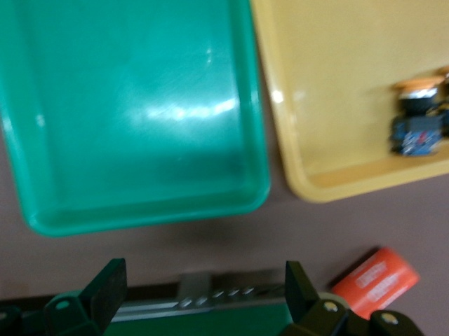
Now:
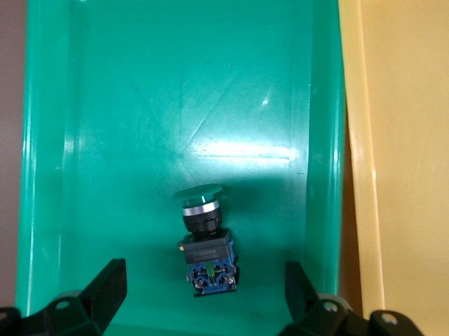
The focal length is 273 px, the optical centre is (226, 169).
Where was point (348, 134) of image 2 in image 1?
[255, 23]
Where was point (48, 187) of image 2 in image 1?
[22, 104]
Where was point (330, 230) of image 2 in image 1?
[252, 96]
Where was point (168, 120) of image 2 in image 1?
[115, 34]
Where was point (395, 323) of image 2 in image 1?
on the gripper
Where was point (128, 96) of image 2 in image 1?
[75, 17]
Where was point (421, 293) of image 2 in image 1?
[320, 134]
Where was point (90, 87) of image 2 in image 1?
[38, 11]
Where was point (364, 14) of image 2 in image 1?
out of view
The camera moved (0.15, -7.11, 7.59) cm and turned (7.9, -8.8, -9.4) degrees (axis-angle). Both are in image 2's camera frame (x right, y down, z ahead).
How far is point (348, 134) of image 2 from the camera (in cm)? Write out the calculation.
Same point in image 1: (255, 23)
Lens distortion: small
Corrected for the turn = (255, 23) rotated by (-7.9, 8.8, 9.4) degrees = (315, 74)
Parallax in y = 74 - 134 = -60 px
Pixels from centre = 74 - 169 = -95 px
Depth = (focal length * move down - pixels from centre * move ahead) / parallax = (273 * (-7.11) - (-95) * 7.59) / (-60) = (-1941.03 - (-721.05)) / (-60) = -1219.98 / (-60) = 20.3 cm
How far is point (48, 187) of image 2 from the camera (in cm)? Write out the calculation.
Same point in image 1: (22, 104)
Lens distortion: small
Corrected for the turn = (22, 104) rotated by (-7.9, 8.8, 9.4) degrees = (94, 121)
Parallax in y = 121 - 187 = -66 px
Pixels from centre = 121 - 169 = -48 px
Depth = (focal length * move down - pixels from centre * move ahead) / parallax = (273 * (-7.11) - (-48) * 7.59) / (-66) = (-1941.03 - (-364.32)) / (-66) = -1576.71 / (-66) = 23.9 cm
